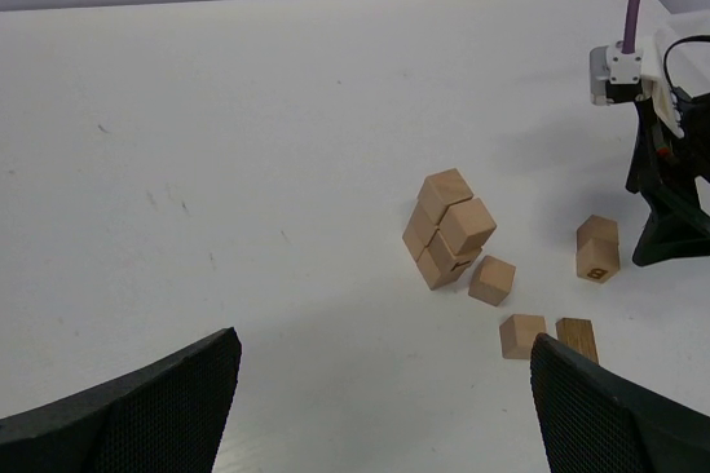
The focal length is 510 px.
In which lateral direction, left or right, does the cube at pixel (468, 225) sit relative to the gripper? right
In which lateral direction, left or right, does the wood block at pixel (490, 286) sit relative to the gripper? right
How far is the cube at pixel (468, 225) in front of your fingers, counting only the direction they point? 0.202 metres
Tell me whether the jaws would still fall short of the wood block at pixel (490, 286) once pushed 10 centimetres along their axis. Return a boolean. true
